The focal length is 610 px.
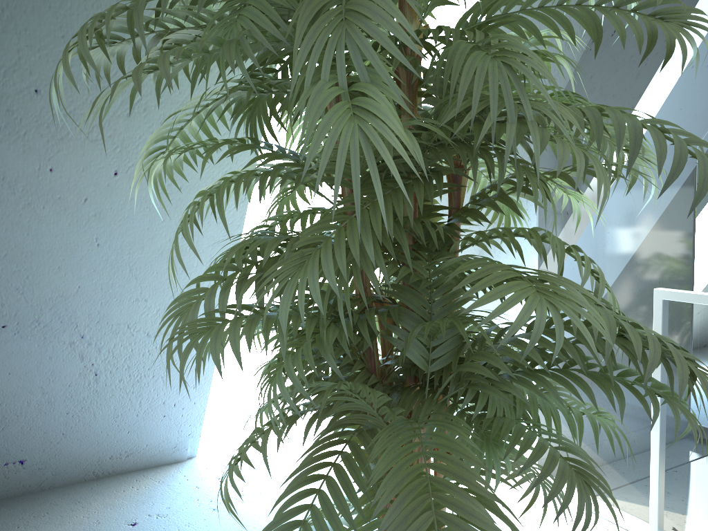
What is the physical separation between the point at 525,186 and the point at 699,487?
1448 millimetres

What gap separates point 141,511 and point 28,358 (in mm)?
740

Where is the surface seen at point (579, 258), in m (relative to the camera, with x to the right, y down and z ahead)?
(0.33, -0.01, 0.91)

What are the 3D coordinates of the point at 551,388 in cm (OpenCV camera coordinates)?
(28, 17, 86)

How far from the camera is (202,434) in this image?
9.88ft

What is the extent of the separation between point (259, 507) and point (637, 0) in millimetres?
2075

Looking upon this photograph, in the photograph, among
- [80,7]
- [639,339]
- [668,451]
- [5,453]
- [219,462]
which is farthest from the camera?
[219,462]

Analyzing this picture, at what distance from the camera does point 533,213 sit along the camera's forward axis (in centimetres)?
238

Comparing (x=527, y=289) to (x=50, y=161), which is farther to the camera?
(x=50, y=161)

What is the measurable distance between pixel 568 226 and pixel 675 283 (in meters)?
0.45

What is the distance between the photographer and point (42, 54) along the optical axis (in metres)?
1.43

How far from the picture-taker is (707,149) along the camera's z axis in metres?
1.77

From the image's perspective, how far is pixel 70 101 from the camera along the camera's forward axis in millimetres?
1526

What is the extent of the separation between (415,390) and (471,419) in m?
0.16

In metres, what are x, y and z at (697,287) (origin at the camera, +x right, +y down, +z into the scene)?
(1.02, 0.07, 1.83)

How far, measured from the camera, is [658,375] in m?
1.82

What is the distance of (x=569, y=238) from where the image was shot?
7.33 ft

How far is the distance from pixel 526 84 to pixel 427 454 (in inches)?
25.2

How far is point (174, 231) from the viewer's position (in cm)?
192

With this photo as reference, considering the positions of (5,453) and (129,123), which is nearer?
(129,123)

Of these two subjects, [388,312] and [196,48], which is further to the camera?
[388,312]

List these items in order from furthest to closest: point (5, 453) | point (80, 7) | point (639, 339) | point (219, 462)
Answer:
point (219, 462)
point (5, 453)
point (80, 7)
point (639, 339)

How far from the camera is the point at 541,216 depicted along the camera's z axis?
2.35 meters
